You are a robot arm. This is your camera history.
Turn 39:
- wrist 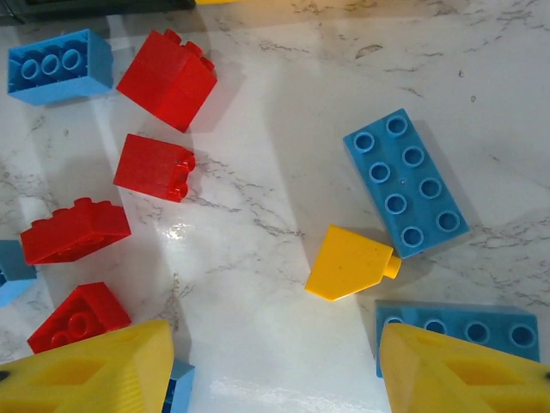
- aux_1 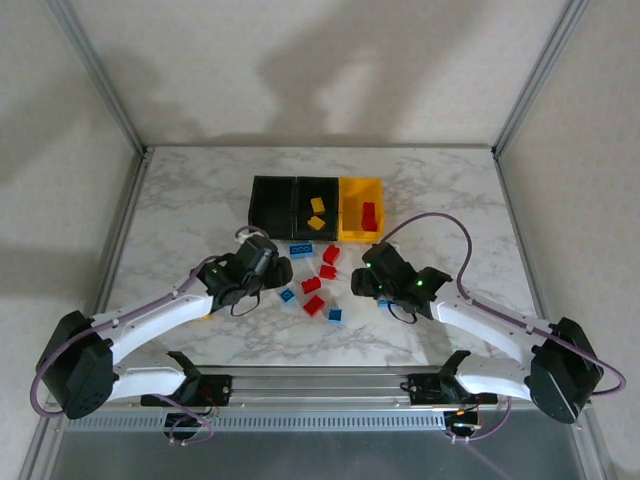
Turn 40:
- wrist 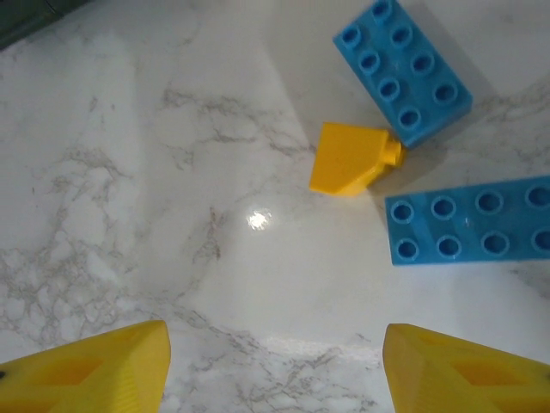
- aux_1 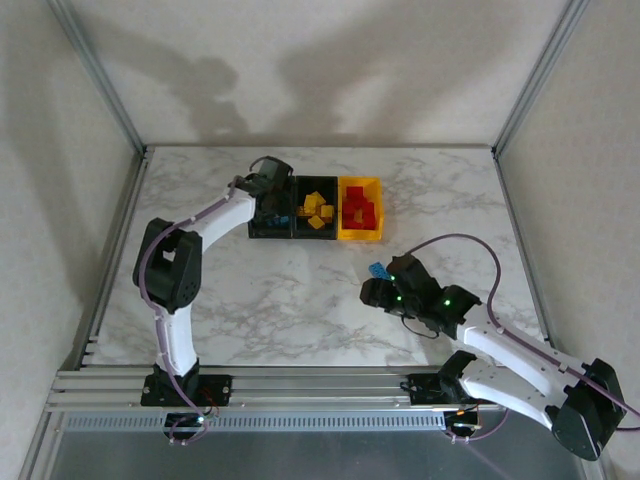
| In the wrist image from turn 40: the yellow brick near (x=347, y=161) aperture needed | 0.04 m |
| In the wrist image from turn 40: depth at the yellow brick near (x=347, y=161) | 0.15 m |
